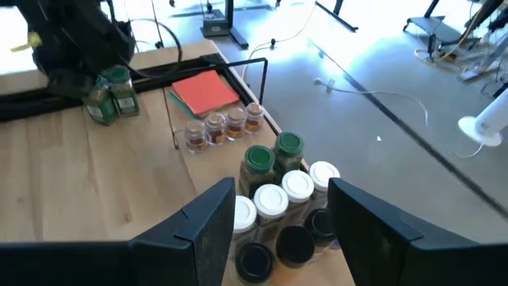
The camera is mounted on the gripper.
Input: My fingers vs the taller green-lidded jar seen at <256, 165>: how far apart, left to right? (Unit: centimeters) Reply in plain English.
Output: With respect to the gripper tips, the lateral displacement of the taller green-lidded jar seen at <256, 165> is 1.4 cm to the left.
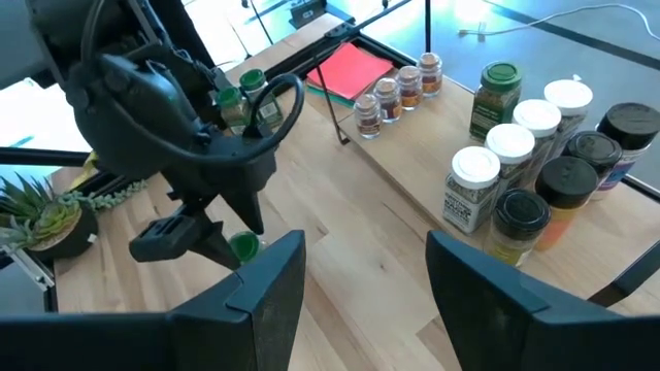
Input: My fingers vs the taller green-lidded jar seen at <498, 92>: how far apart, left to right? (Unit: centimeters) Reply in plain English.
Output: With respect to the gripper tips, the lateral displacement of the taller green-lidded jar seen at <498, 92> is 18.1 cm to the right.
